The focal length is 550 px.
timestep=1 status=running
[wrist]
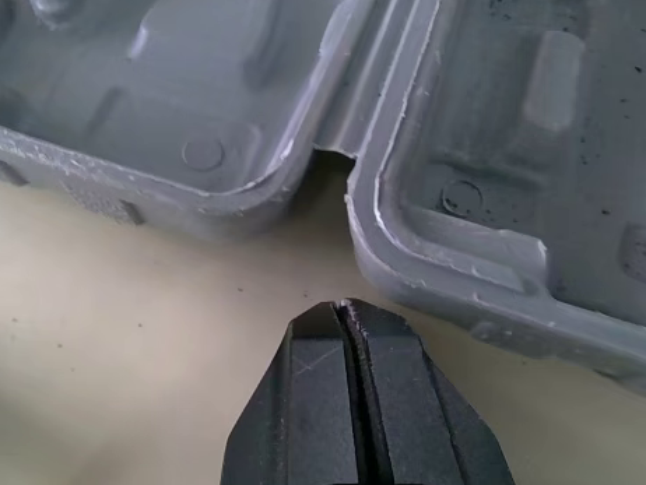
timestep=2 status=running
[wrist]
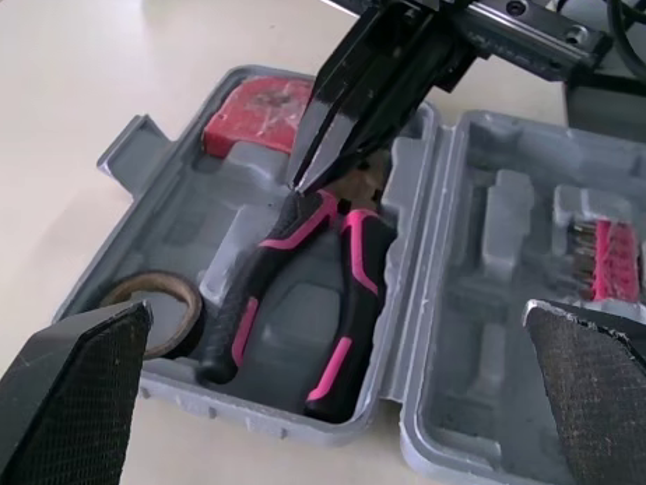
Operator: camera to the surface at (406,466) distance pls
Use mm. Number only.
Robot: 189
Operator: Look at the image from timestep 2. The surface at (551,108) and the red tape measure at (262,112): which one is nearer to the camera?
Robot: red tape measure at (262,112)
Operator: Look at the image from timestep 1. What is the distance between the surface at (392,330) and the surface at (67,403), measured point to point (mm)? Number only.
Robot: 60
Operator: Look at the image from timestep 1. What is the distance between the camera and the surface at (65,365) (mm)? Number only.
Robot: 98
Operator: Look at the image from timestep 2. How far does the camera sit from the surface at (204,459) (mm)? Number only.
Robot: 184
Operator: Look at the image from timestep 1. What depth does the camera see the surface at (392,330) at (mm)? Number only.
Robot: 80
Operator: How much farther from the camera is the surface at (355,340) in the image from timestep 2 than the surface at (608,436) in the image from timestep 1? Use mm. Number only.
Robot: 109
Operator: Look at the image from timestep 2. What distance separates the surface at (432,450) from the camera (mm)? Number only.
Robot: 171
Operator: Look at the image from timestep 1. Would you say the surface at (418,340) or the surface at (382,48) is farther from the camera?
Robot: surface at (382,48)
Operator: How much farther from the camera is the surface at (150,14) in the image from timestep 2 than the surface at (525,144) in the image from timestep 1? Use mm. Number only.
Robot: 279
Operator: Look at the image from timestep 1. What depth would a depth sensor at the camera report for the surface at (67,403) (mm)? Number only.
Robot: 95
